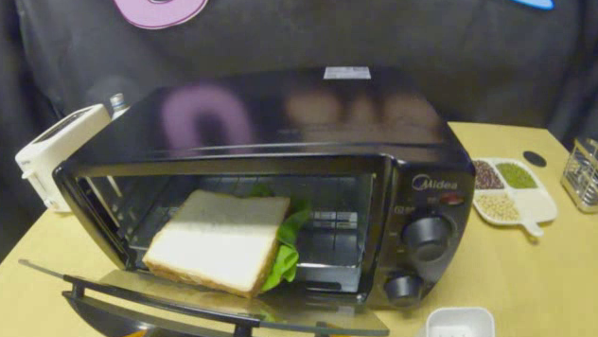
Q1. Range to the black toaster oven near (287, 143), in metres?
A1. Its depth is about 0.204 m.

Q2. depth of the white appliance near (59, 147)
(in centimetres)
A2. Roughly 42.7 cm from the viewpoint.

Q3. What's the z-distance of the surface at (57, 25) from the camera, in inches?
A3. It's roughly 22.1 in from the lens.

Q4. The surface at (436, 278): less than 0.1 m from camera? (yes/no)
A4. no

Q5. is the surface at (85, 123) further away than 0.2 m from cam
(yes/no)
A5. yes

